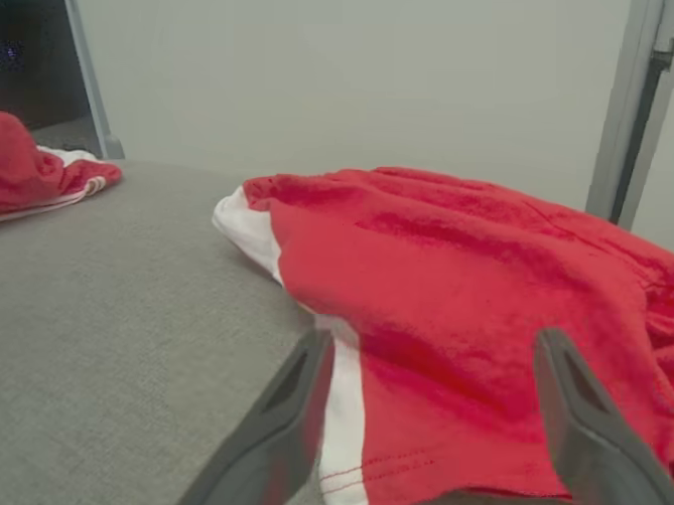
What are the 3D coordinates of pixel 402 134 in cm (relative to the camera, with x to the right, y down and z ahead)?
(9.8, -17.4, 74.7)

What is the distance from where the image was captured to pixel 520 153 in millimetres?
654

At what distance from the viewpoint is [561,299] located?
20.8cm

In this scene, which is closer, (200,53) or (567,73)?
(567,73)

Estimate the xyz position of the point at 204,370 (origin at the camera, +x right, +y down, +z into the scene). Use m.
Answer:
(-0.061, 0.056, 0.243)

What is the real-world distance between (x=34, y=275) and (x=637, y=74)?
0.609 meters

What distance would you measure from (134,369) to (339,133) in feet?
2.045

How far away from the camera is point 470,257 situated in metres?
0.243

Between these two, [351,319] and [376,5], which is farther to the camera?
[376,5]

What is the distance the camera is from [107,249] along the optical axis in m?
0.365

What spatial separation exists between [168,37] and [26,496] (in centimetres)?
88.6

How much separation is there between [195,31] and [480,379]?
85.9 centimetres

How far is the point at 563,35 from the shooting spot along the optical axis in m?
0.571

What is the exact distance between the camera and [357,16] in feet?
2.351

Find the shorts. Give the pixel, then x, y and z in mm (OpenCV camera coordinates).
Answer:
[479, 298], at (65, 21, 220)

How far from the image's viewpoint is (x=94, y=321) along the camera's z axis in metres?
0.286

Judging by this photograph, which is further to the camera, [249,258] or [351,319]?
[249,258]

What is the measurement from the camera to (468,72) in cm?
65.4
